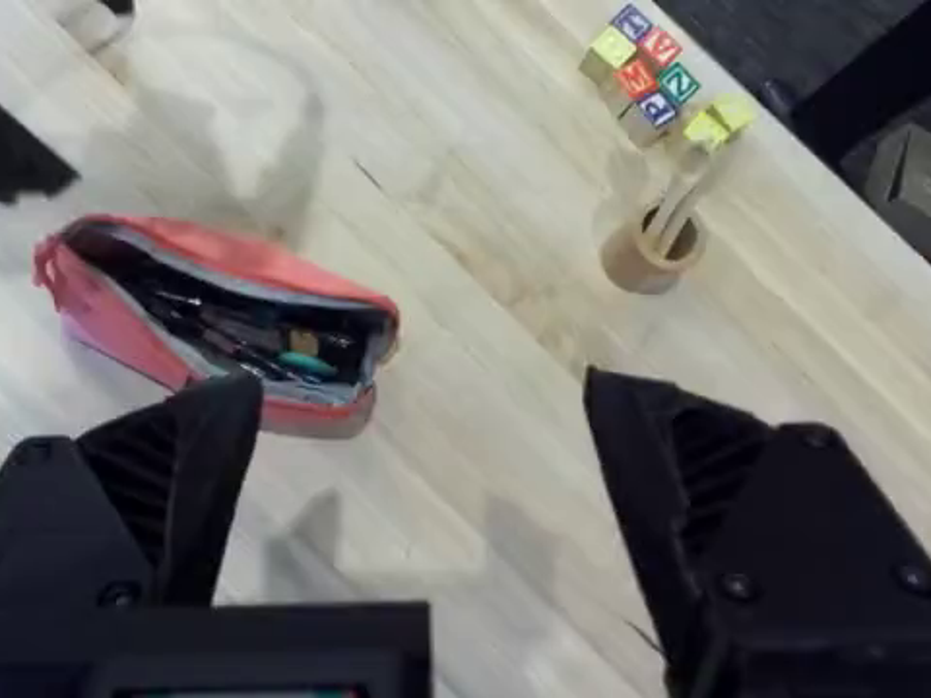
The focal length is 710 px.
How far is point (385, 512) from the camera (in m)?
0.498
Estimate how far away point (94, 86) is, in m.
0.535
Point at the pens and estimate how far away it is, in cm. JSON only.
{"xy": [208, 320], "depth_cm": 47.8}
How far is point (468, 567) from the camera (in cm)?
49.9
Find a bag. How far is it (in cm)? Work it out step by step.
Position in the image: (101, 282)
Opposite edges: (39, 242), (373, 379)
Size in pixels = √((373 − 39)² + (379 − 242)²) = 361 px
Real size ≈ 22.1 cm
Depth = focal length × real size / size in pixels = 710 × 22.1 / 361 = 43.5 cm
